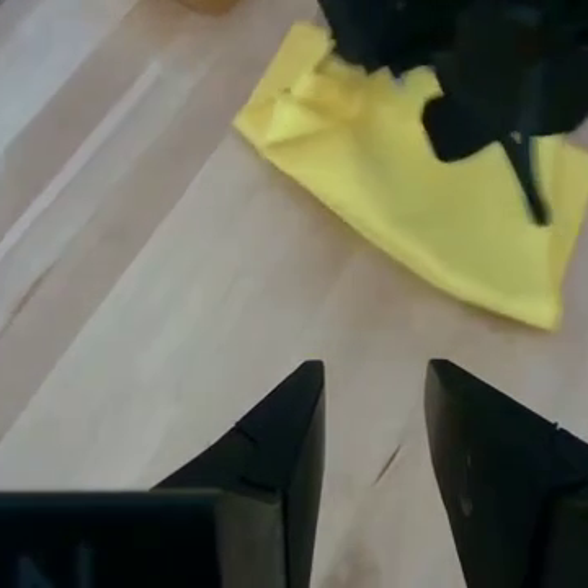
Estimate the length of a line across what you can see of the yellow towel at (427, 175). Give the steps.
True span ≈ 29.0 cm
Opposite edges: (257, 88), (571, 249)
Apparent span = √((571 - 257)² + (249 - 88)²) = 353 px
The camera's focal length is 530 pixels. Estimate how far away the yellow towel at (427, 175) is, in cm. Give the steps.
Depth = focal length × true span / apparent span = 530 × 29.0 / 353 = 43.5 cm
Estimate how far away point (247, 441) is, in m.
0.070
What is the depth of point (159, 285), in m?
0.397
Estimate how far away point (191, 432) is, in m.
0.370
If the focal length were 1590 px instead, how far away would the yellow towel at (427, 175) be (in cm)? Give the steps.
Depth = focal length × true span / apparent span = 1590 × 29.0 / 353 = 130.6 cm
